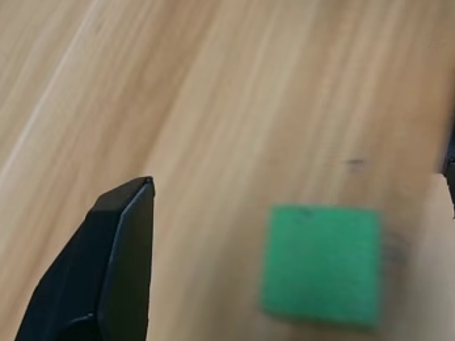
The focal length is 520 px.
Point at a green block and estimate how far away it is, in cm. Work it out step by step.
Pixel: (323, 266)
Edges: (263, 256), (384, 271)
Apparent size = √((384 - 263)² + (271 - 256)²) = 122 px
Physical size ≈ 5.2 cm
Distance from the camera = focal length · physical size / apparent size = 520 · 5.2 / 122 = 22.2 cm
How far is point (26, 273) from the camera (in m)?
0.26
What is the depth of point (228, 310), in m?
0.23
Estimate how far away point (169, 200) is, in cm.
26.0
